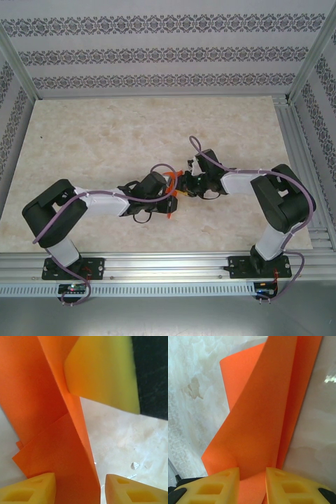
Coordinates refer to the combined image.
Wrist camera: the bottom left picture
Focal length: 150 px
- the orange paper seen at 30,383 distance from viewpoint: 8 cm
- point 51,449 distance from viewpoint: 9 cm
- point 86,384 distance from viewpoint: 6 cm
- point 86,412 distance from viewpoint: 11 cm
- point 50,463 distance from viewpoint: 9 cm
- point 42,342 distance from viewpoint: 8 cm
